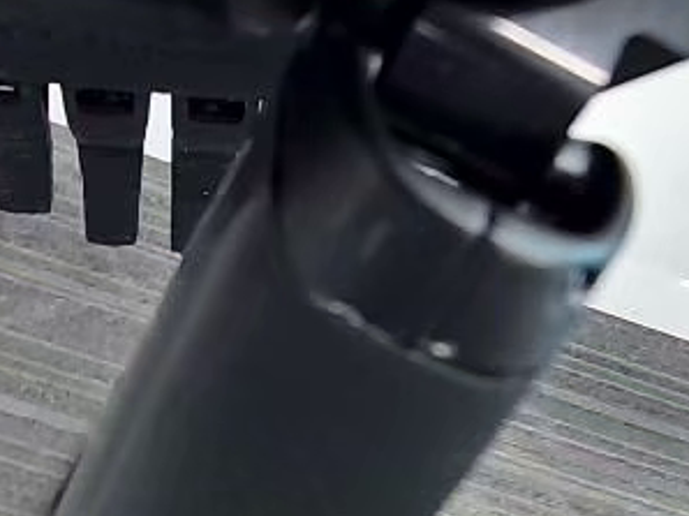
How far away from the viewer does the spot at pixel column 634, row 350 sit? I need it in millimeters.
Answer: 806 millimeters.
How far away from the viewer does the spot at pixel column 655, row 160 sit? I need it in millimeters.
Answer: 584 millimeters.
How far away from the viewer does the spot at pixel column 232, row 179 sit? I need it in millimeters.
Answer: 63 millimeters.
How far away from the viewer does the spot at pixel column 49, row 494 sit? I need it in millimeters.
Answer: 575 millimeters.
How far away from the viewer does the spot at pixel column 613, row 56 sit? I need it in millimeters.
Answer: 59 millimeters.
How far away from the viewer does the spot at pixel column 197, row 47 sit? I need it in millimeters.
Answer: 68 millimeters.
